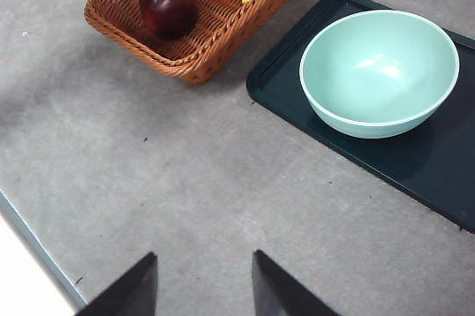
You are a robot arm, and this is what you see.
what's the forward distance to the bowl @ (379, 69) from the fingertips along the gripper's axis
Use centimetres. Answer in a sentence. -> Projected onto the approach axis, the distance from the fingertips to the bowl @ (379, 69) comes to 28.4 cm.
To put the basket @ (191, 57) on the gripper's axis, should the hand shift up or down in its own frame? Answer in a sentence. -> In the gripper frame, pointing straight at the basket @ (191, 57) requires the gripper to move up.
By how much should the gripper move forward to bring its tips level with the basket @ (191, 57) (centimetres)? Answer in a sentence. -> Depth-wise, along the approach, the basket @ (191, 57) lies in front of the fingers by 29.2 cm.
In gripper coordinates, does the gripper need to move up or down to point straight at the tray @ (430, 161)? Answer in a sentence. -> In the gripper frame, the vertical direction toward the tray @ (430, 161) is down.
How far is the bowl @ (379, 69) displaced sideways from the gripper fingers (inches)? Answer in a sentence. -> The lateral offset of the bowl @ (379, 69) from the gripper fingertips is 6.6 in right.
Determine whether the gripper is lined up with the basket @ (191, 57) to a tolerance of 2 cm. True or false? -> False.
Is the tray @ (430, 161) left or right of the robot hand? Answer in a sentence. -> To line up with the tray @ (430, 161), the gripper must shift right.
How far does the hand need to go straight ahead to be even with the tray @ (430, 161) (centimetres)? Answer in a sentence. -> Ignoring sideways offset, the tray @ (430, 161) is ahead of the fingertips along the approach axis by 21.0 cm.
